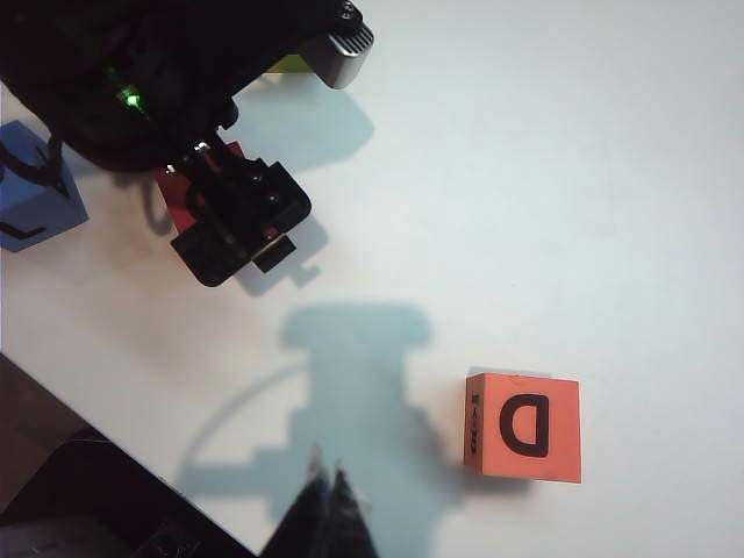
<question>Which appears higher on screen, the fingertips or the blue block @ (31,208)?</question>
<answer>the blue block @ (31,208)</answer>
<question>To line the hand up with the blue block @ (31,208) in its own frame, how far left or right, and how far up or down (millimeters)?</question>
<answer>left 195 millimeters / down 44 millimeters</answer>
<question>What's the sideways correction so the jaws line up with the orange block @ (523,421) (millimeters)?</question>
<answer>right 81 millimeters</answer>
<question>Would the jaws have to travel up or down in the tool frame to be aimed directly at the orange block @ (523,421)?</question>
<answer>down</answer>
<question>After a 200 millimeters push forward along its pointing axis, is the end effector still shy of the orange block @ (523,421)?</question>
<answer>no</answer>
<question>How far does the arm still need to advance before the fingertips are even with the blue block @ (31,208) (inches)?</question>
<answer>roughly 8.4 inches</answer>
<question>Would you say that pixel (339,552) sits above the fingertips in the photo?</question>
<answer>no</answer>
